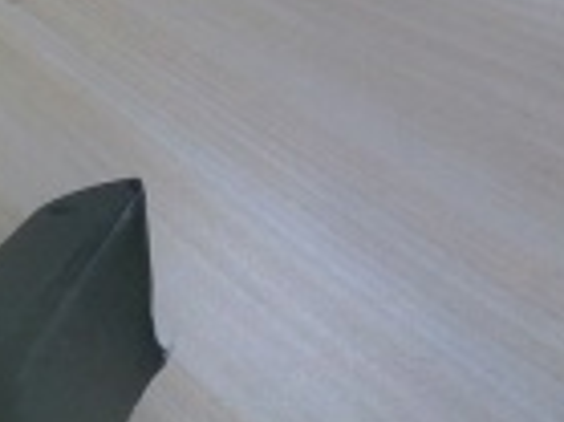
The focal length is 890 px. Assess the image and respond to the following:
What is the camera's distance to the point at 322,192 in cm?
19.1

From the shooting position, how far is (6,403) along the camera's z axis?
0.07m

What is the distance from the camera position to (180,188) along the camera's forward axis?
20.4cm

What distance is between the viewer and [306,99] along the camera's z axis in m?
0.21

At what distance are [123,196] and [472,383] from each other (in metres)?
0.09

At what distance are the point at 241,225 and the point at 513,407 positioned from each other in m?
0.07

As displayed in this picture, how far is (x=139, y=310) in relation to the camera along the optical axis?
0.325ft

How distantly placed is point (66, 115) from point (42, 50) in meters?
0.03

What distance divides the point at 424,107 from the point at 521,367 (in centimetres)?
6.6

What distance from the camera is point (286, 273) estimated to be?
0.18 meters

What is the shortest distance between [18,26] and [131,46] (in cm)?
4.0

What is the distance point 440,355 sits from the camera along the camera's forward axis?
0.531 ft

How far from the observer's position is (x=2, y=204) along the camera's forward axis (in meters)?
0.22

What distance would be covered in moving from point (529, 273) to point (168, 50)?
11.5cm

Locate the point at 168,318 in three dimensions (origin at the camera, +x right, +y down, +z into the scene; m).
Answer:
(-0.022, 0.022, 0.185)

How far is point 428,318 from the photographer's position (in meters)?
0.17

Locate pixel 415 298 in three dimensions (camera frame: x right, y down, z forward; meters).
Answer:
(0.026, 0.017, 0.170)

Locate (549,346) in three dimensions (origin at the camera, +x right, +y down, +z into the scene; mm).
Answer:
(49, 25, 156)
